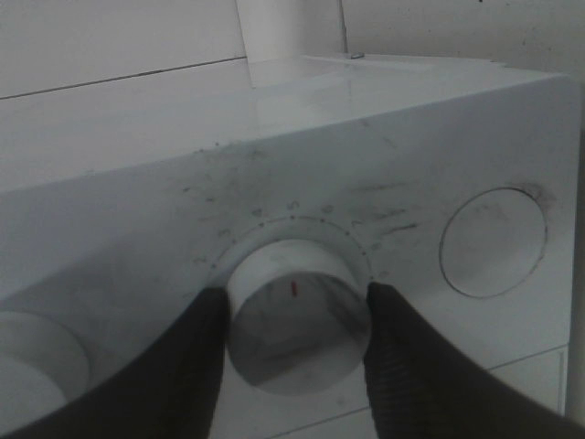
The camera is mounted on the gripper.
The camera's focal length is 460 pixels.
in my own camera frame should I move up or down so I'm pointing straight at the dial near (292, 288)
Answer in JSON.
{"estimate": "up"}

